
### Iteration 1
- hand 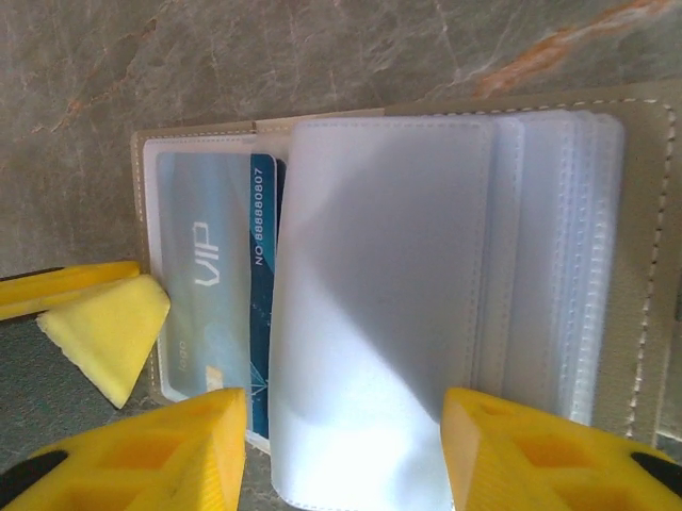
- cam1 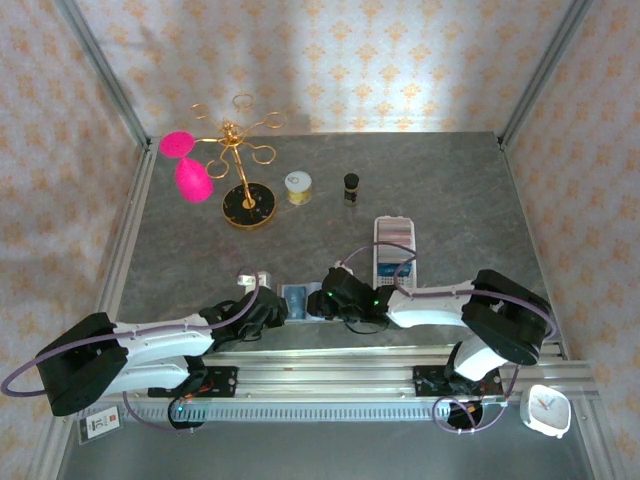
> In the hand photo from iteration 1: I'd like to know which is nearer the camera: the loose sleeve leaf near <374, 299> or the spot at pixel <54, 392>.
The loose sleeve leaf near <374, 299>.
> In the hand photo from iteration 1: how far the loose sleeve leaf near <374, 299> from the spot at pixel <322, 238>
About 0.018 m.

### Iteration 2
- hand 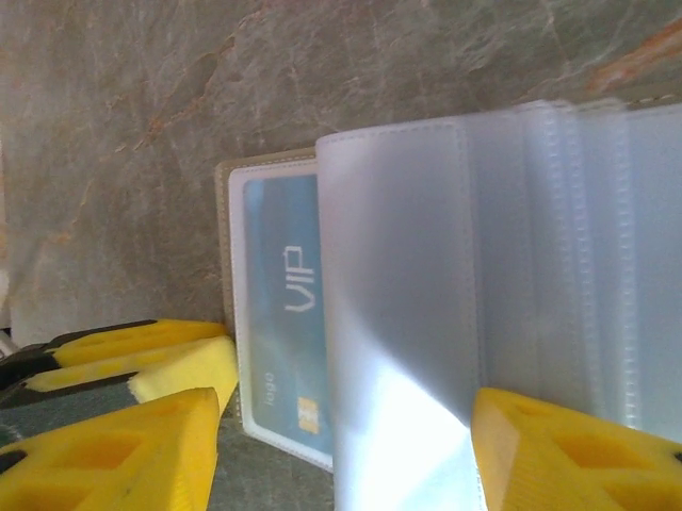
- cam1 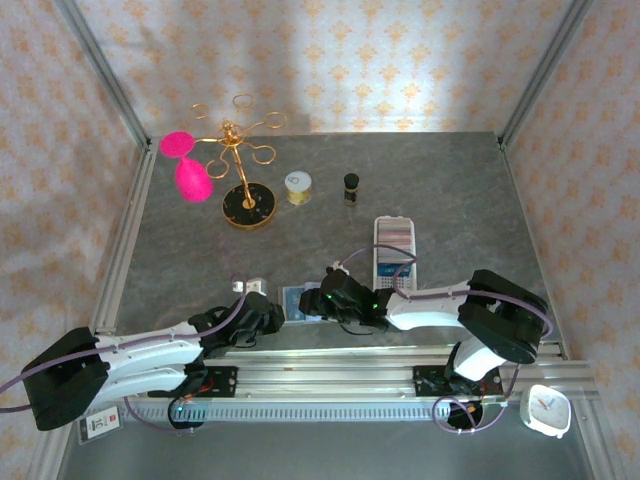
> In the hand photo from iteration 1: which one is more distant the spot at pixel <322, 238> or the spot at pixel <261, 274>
The spot at pixel <261, 274>, I'd say.
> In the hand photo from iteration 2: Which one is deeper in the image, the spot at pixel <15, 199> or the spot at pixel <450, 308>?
The spot at pixel <15, 199> lies farther out.
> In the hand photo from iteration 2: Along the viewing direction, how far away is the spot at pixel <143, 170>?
Maybe 0.214 m.
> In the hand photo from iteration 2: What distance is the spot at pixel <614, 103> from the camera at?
I'd say 0.081 m.
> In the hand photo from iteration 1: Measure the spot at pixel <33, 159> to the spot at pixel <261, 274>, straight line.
Around 0.189 m, point to point.
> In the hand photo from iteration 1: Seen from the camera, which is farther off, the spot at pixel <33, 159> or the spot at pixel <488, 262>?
Probably the spot at pixel <33, 159>.
